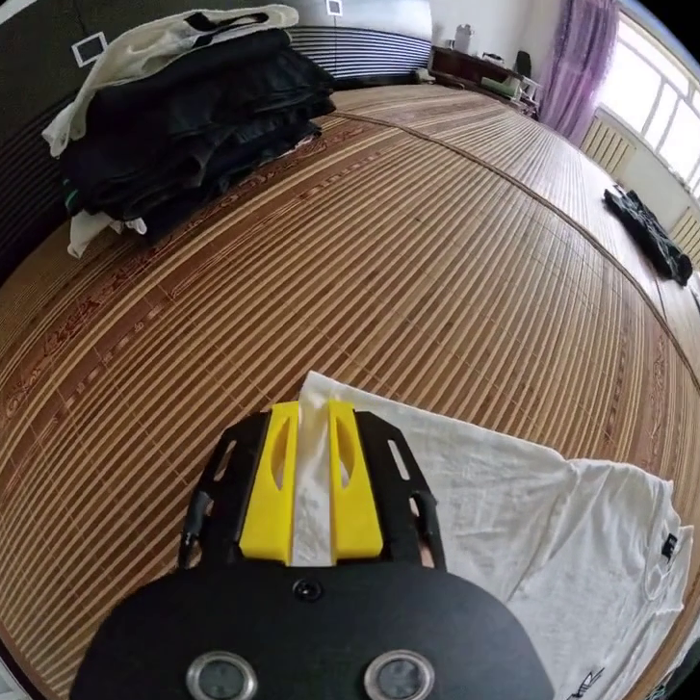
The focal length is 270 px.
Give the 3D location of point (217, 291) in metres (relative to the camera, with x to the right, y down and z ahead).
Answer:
(-0.144, -0.067, 0.272)

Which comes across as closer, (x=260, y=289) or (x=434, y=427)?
(x=434, y=427)

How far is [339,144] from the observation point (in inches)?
17.32

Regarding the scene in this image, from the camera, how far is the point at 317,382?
0.762ft

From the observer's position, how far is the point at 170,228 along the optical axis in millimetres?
305

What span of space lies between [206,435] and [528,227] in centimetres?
53.6

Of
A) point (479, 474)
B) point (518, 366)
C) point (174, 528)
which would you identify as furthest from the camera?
point (518, 366)

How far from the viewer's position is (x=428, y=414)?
9.19 inches

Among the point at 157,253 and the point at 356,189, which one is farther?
the point at 356,189

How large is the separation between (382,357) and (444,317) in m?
0.086

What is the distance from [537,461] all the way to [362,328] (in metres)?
0.222

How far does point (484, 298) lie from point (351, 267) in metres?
0.158

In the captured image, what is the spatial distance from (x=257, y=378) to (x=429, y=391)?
158mm

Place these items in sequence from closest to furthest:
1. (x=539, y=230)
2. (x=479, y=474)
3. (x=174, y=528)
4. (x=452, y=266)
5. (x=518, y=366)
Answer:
(x=174, y=528) → (x=479, y=474) → (x=518, y=366) → (x=452, y=266) → (x=539, y=230)

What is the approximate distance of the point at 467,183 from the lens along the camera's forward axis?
0.413m

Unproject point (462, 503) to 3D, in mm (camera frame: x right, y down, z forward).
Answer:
(102, 129, 204)

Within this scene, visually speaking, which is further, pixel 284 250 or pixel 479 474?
pixel 284 250

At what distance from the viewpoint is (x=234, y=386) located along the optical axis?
22.8 centimetres

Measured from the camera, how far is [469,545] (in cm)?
18.7

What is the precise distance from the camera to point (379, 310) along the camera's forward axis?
27.7 cm

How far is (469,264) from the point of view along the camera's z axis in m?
0.320

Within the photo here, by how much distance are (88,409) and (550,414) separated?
496 millimetres

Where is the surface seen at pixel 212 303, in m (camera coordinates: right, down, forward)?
(-0.146, -0.052, 0.265)
